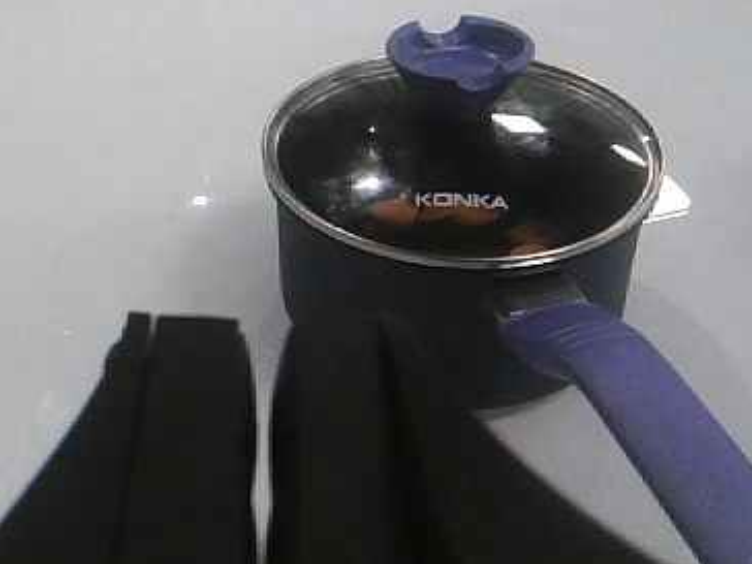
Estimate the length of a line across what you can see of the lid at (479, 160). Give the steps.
Real span ~ 16.4 cm
Edge pixels: (268, 175), (657, 149)
Span in the image = sqrt((657 - 268)**2 + (175 - 149)**2) = 390 px
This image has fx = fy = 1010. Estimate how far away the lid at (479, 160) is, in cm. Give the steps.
Depth = focal length * real span / span in the image = 1010 * 16.4 / 390 = 42.5 cm
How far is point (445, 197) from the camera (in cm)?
39.9
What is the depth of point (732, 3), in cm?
74.6
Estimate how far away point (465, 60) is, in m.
0.416
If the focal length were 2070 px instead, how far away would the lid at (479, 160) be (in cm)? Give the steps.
Depth = focal length * real span / span in the image = 2070 * 16.4 / 390 = 87.0 cm
